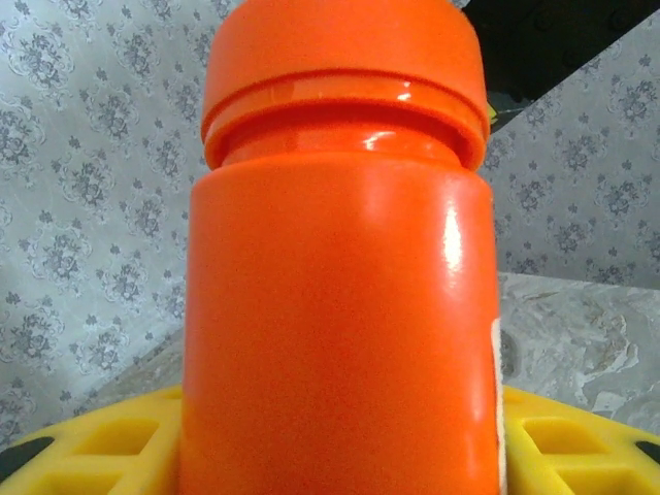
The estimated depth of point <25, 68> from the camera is 39.9 cm.
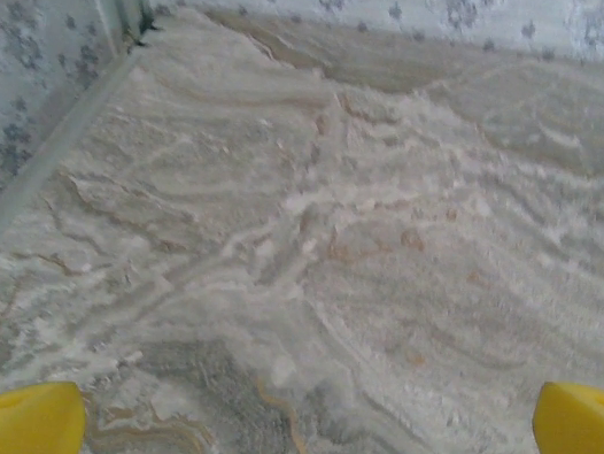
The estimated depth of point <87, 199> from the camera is 28.2 cm.
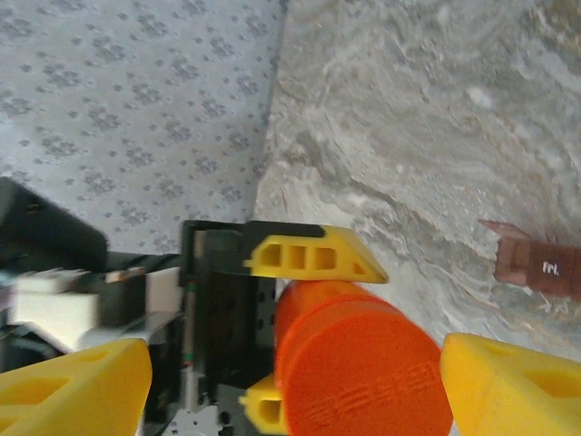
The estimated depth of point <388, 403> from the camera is 10.0 cm.
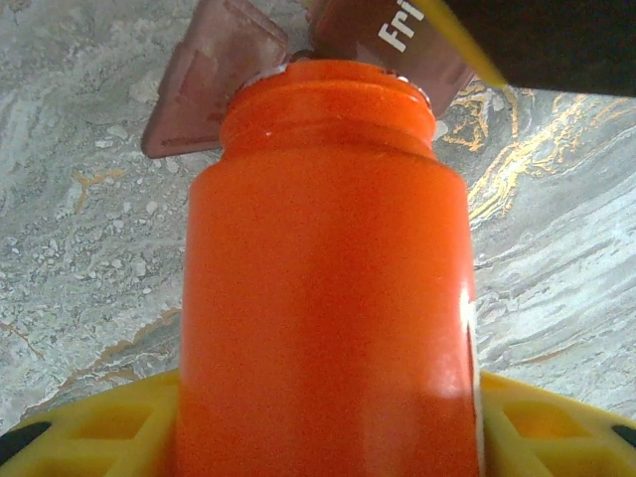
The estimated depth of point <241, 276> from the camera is 5.9 cm.
